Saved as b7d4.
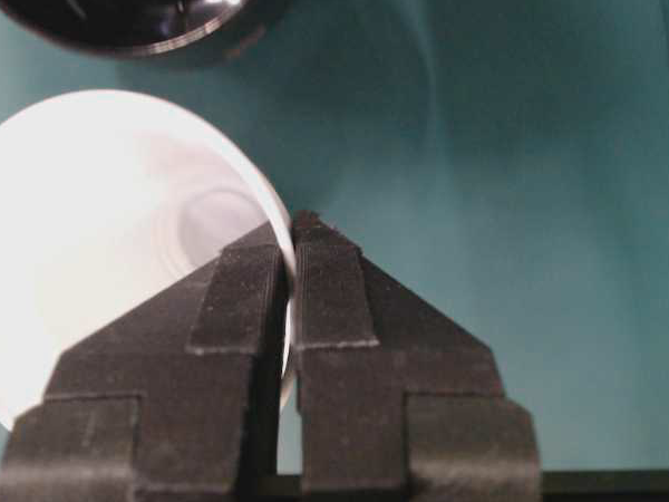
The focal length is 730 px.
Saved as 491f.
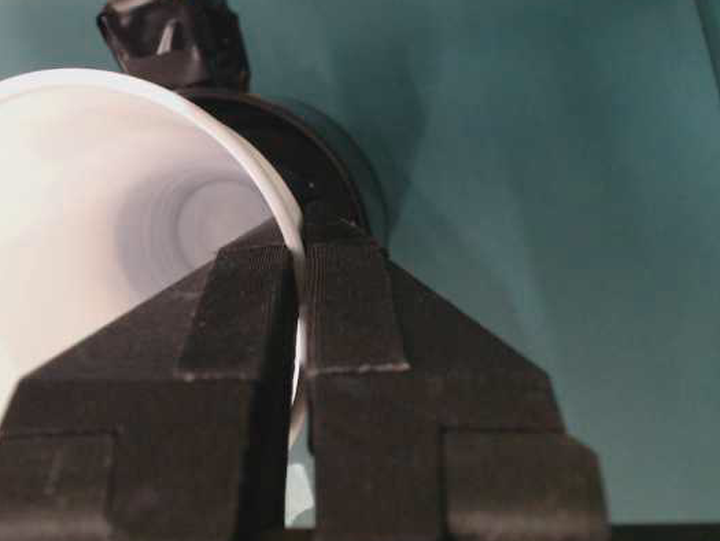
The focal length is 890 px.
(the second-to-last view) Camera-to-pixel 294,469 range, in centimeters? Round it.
24

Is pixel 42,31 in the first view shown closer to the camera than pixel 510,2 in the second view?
Yes.

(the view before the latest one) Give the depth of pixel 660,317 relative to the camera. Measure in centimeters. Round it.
23

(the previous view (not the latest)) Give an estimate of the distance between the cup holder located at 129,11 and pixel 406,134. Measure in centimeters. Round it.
9

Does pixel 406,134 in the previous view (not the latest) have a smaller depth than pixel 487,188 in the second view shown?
Yes.

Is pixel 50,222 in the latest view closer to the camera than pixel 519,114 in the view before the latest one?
Yes.

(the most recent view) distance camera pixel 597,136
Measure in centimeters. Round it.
25

